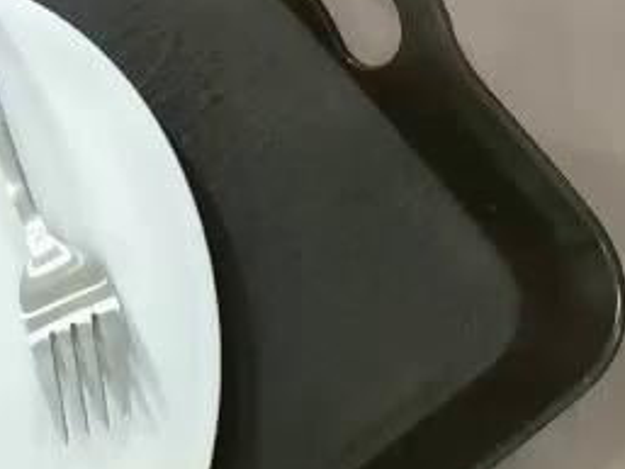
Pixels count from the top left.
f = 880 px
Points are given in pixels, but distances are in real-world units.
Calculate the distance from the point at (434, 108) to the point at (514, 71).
3.6 centimetres
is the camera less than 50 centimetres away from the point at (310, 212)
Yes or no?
yes
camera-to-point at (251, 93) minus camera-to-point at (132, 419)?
3.5 centimetres
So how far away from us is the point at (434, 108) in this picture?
23.9 centimetres
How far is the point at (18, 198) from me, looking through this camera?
23.0 centimetres
